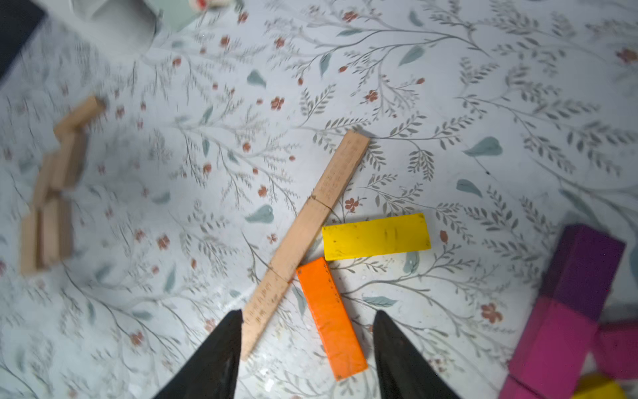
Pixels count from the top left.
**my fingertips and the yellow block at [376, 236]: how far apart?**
121mm

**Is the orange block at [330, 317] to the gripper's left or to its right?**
right

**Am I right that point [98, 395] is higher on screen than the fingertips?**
no

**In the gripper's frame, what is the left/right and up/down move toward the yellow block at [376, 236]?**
right: 58mm and down: 31mm

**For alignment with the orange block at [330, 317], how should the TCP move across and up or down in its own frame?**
right: 17mm and down: 87mm

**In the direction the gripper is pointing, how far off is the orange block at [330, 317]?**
67mm

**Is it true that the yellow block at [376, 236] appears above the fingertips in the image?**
yes

